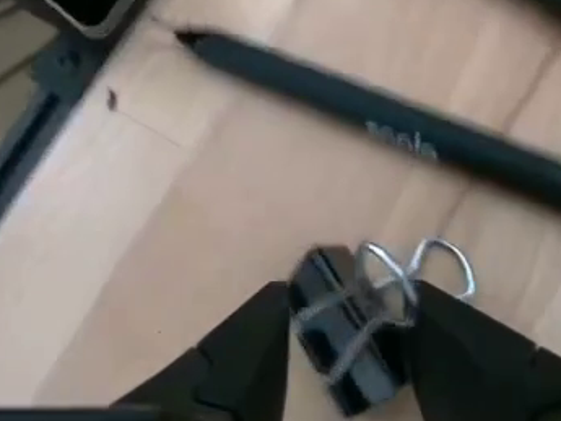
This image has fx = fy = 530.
**Question:** I need to know which is nearer the camera, the spot at (509, 202) or the spot at (62, 244).
(a) the spot at (62, 244)
(b) the spot at (509, 202)
**Answer:** b

**Question:** Estimate depth: the spot at (36, 173).
(a) 5.6 centimeters
(b) 3.2 centimeters
(c) 16.5 centimeters
(d) 9.6 centimeters
**Answer:** c

**Question:** what is the distance from camera to the spot at (34, 5) minus the distance to the spot at (560, 111)
(a) 2.5 centimeters
(b) 1.1 centimeters
(c) 0.2 centimeters
(d) 0.5 centimeters
**Answer:** a

